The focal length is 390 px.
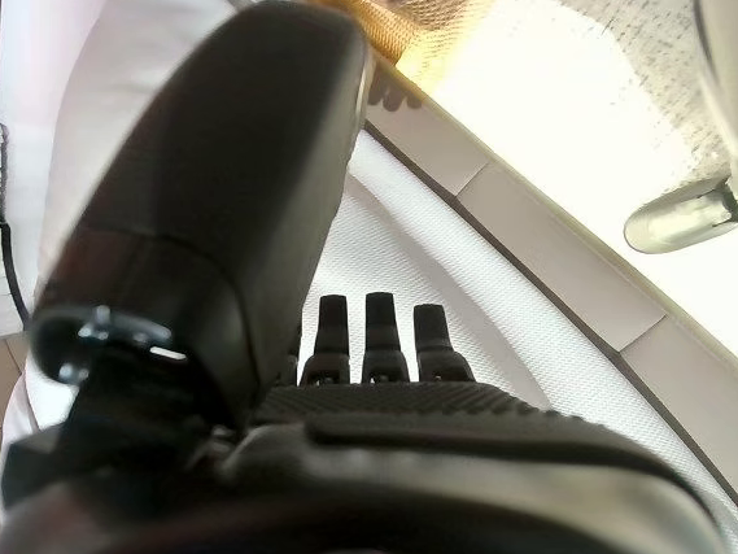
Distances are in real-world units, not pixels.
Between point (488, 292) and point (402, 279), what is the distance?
8.0cm

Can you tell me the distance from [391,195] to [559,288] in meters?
0.188

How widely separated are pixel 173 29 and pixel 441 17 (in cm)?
37.8

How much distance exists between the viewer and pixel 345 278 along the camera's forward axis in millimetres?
352

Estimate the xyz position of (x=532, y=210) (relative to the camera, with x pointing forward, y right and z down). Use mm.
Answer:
(435, 170, -70)

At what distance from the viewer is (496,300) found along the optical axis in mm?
370

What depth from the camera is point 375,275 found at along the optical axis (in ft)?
1.169

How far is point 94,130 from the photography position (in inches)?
18.46

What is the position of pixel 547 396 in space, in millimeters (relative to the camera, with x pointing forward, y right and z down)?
(338, 146, 98)

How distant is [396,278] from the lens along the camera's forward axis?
35.8cm

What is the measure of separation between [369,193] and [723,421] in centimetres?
39.9

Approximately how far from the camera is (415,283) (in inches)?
14.13

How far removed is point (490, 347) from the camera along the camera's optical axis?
34.8cm

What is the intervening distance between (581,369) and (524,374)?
2.11 inches

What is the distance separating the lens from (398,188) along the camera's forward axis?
0.400 metres

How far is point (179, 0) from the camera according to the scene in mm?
484

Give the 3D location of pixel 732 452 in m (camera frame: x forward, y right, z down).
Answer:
(0.394, 0.339, 0.165)

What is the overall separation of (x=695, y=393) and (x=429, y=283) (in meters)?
0.276
